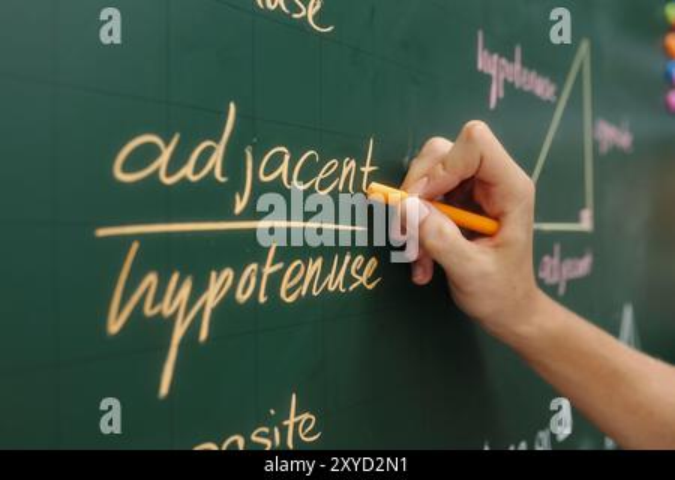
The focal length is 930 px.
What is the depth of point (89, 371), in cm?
38.5
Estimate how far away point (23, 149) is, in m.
0.363
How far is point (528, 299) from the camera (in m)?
0.531
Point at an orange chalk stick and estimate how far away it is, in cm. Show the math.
Position in the image: (444, 209)
Endpoints: (368, 188), (498, 230)
Apparent span = √((498 − 368)² + (230 − 188)²) = 137 px
Actual span ≈ 7.5 cm
Distance from the camera = focal length × actual span / apparent span = 930 × 7.5 / 137 = 50.9 cm
